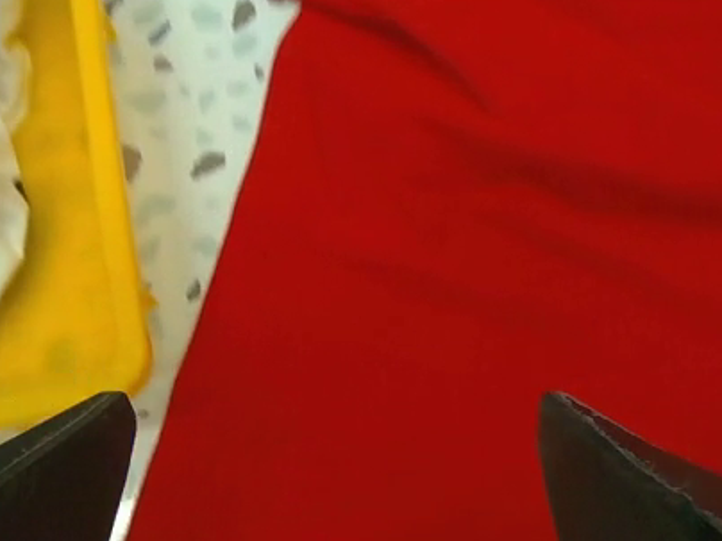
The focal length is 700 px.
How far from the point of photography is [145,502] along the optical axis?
29.8 cm

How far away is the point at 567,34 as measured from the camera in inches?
14.85

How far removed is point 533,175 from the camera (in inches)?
13.88

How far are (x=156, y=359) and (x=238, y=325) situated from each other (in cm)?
4.1

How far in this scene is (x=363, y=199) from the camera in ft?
1.139

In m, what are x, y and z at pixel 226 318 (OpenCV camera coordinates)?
(-0.063, 0.023, 0.326)

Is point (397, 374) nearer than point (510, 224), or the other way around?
point (397, 374)

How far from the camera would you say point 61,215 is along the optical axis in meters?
0.339

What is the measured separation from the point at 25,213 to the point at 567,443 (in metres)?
0.279

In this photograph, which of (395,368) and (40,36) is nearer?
(395,368)

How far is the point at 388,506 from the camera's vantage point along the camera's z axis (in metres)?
0.299

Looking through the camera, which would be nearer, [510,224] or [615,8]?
[510,224]

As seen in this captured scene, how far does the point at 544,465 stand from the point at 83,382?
180 millimetres

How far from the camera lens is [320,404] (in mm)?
313

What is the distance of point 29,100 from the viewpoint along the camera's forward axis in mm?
359

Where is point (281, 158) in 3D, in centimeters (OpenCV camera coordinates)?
(-4.0, -5.7, 35.5)

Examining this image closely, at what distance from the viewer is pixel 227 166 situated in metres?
0.354

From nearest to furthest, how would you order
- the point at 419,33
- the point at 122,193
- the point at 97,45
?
the point at 122,193 < the point at 97,45 < the point at 419,33

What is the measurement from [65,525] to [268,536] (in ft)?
0.637

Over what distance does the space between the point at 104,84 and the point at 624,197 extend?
25.0 cm

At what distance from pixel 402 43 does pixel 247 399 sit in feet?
0.670

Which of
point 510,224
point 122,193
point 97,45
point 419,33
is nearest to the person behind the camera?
point 122,193

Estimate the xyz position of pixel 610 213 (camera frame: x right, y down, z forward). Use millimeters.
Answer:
(125, -28, 347)
